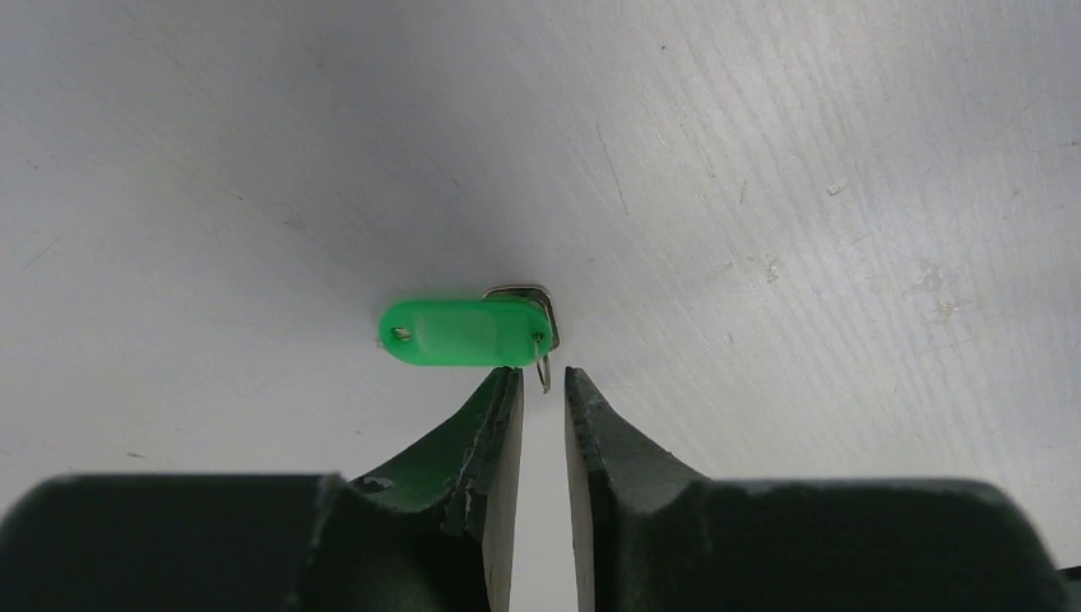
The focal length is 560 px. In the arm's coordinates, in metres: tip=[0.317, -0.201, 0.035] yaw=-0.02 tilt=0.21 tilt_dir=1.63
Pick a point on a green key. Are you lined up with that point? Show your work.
Green key: pixel (490, 332)
Where the gripper would land: (542, 352)
Error right in the image ≈ -0.014 m
Error up in the image ≈ 0.008 m
Image right, in the arm's axes = (cos(yaw), sin(yaw)) = (cos(-0.02), sin(-0.02)) = (1.000, -0.020)
Image up, in the arm's axes = (-sin(yaw), cos(yaw)) = (0.020, 1.000)
Move = error right · image right + error up · image up = -0.014 · (1.000, -0.020) + 0.008 · (0.020, 1.000) = (-0.014, 0.008) m
Goal = tip + move = (0.317, -0.201) + (-0.014, 0.008) = (0.303, -0.193) m
Length of the move = √((-0.014)² + 0.008²) = 0.016 m
Lined up (within 0.02 m)? 0.016 < 0.02, so yes
